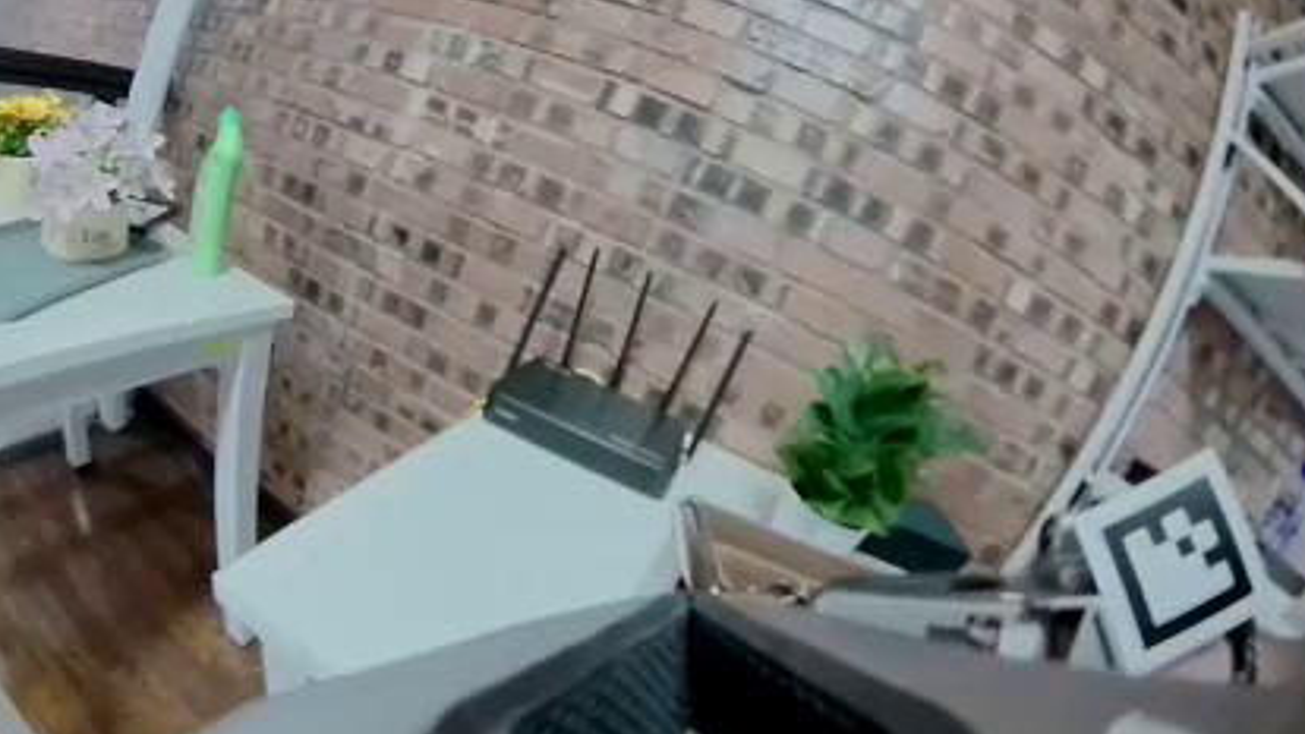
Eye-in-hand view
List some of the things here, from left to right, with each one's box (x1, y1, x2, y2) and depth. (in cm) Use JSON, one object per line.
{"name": "white flower pot", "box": [769, 488, 867, 554], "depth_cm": 49.0}
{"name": "green potted plant", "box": [772, 343, 983, 551], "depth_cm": 44.6}

